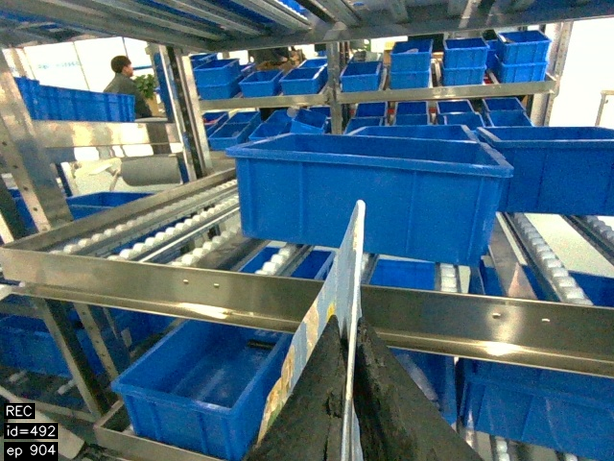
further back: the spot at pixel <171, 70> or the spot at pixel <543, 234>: the spot at pixel <171, 70>
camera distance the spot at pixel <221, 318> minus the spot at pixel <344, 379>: 0.56 m
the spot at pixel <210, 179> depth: 1.38 m
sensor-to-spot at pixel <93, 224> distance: 0.96 m
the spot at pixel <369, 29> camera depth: 1.14 m
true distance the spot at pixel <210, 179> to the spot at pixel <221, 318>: 0.84 m
